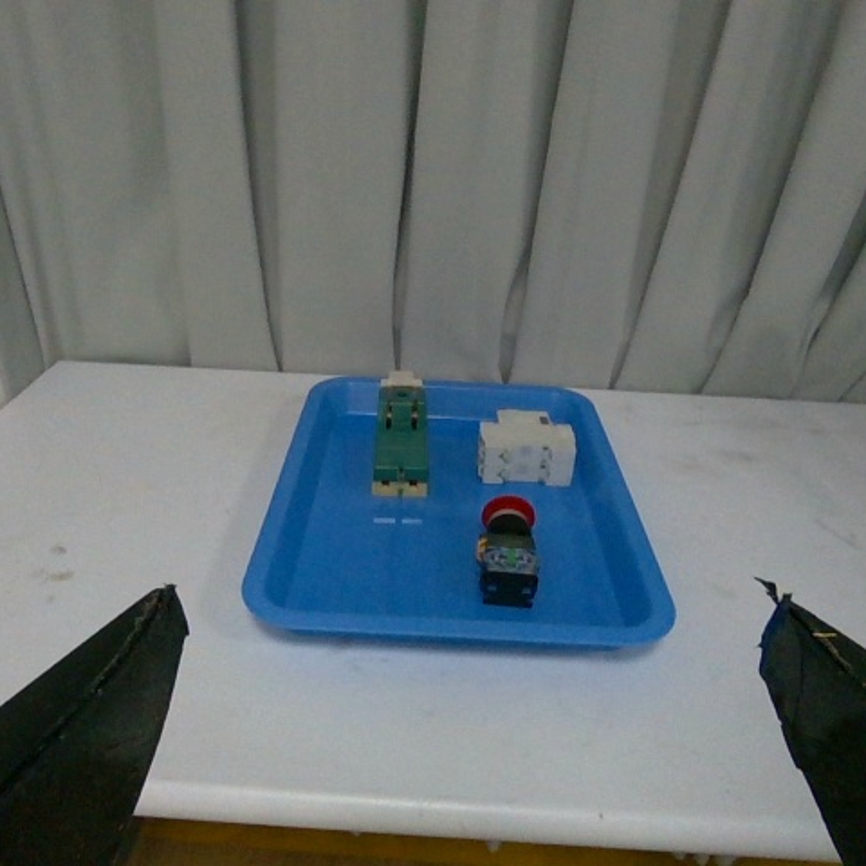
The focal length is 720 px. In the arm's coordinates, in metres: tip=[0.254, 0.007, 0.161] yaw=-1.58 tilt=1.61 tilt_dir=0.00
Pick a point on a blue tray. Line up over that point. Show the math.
Blue tray: at (358, 563)
Going straight down, the gripper lands: below the image
Gap right in the image ≈ -0.029 m
Gap up in the image ≈ 0.320 m
Image right, in the arm's axes = (cos(yaw), sin(yaw)) = (cos(-1.58), sin(-1.58)) = (-0.009, -1.000)
Image up, in the arm's axes = (-sin(yaw), cos(yaw)) = (1.000, -0.009)
Move = gap right × image right + gap up × image up = -0.029 × (-0.009, -1.000) + 0.320 × (1.000, -0.009) = (0.320, 0.026) m
Goal = tip + move = (0.254, 0.007) + (0.320, 0.026) = (0.574, 0.033) m
Distance to move = √(0.320² + 0.026²) = 0.321 m
Lined up before moving (within 0.02 m)? 0.321 ≥ 0.02, so no
